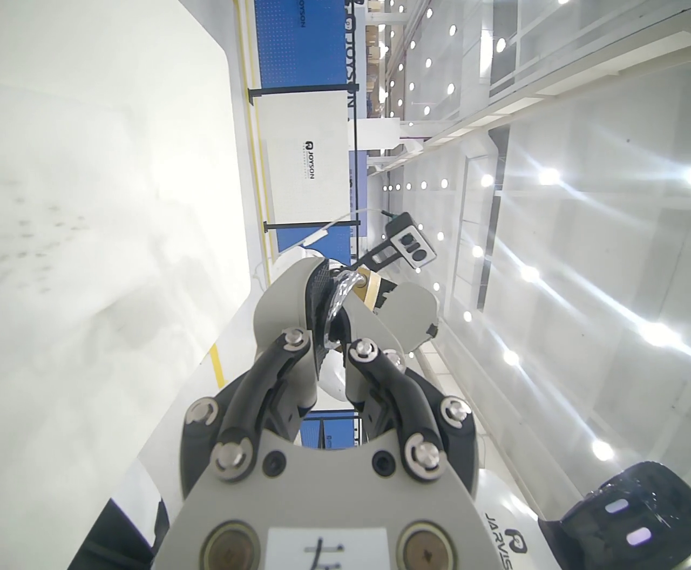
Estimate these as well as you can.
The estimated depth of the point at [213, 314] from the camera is 53 cm.
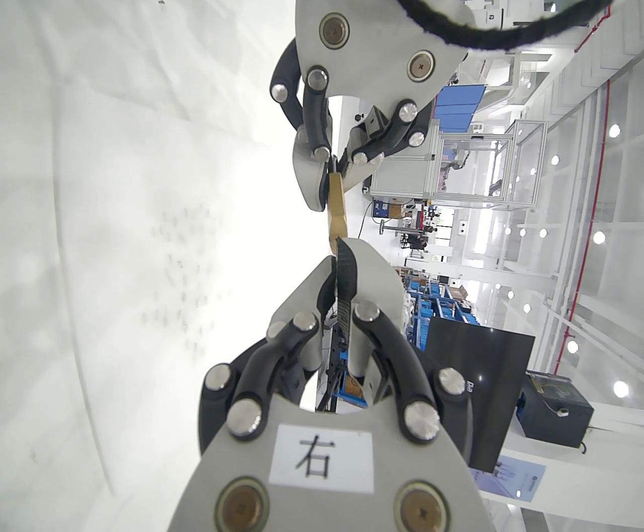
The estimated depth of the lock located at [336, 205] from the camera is 14 cm.
